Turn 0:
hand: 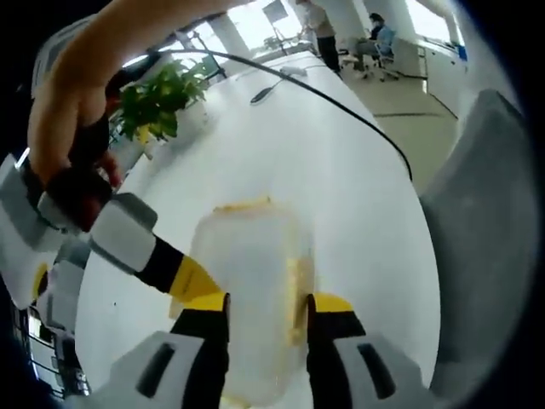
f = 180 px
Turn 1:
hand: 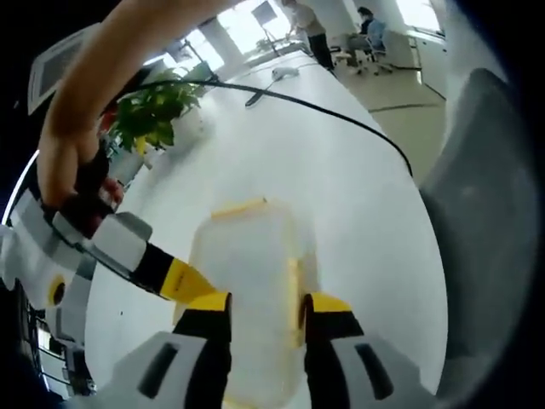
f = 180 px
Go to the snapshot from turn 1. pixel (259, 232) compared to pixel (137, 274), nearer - pixel (137, 274)
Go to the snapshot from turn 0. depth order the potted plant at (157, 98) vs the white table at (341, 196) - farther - the potted plant
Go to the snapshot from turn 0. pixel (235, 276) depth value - 22 cm
